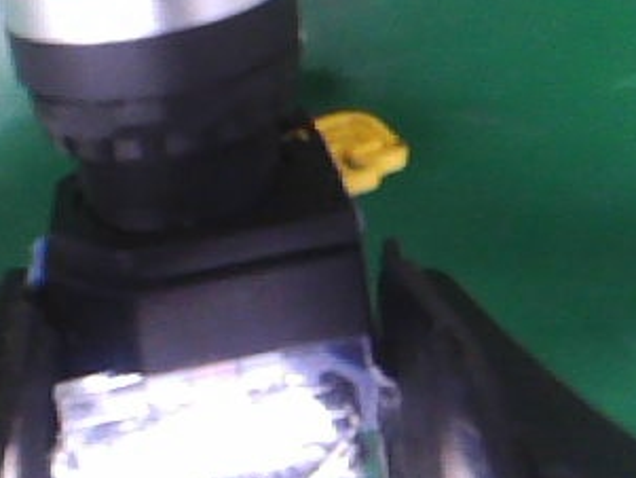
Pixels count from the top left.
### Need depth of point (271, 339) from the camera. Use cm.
About 11.5 cm.

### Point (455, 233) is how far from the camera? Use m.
Around 0.173 m.

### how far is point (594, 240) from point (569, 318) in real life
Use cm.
They're about 1.4 cm apart.

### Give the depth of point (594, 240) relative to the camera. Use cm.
17.7 cm or so.

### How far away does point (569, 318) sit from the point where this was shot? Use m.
Depth: 0.182 m.

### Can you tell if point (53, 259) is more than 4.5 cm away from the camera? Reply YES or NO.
YES

